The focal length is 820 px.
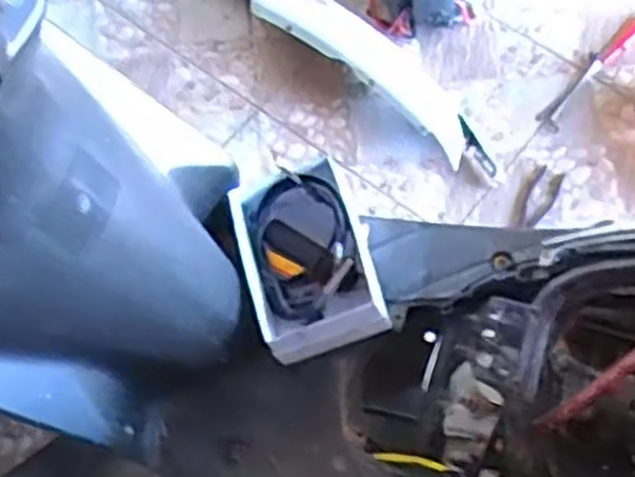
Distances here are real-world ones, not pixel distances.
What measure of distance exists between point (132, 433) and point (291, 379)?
0.189 meters

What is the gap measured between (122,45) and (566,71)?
82.0cm

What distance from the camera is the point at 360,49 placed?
4.535 ft

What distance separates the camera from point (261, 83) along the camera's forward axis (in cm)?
148.7

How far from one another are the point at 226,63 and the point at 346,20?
240 mm

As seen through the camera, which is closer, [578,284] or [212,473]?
[578,284]

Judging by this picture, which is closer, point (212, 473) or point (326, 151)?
point (212, 473)

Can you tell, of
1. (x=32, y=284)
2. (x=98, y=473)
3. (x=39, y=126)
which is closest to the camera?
(x=39, y=126)

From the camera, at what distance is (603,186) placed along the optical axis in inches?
53.92

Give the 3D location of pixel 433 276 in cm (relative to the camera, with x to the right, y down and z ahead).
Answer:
(14.2, 4.7, 99.8)

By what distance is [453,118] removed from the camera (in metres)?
1.370

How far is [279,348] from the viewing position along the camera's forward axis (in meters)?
0.962

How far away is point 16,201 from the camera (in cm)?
65.9

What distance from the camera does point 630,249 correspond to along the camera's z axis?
0.704m

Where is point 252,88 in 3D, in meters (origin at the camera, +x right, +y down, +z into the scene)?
(-0.115, -0.267, 1.482)

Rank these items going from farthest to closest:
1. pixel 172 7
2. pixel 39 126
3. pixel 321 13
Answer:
pixel 172 7
pixel 321 13
pixel 39 126

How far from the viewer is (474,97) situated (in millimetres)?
1435

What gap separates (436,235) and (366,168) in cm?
40.2

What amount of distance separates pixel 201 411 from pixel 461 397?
34.0cm

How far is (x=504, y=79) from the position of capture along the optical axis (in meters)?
1.484

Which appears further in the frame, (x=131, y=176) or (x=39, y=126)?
(x=131, y=176)

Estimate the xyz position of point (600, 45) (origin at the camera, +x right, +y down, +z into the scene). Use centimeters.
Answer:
(53.1, -36.3, 151.1)

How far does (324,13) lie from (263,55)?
0.500 feet
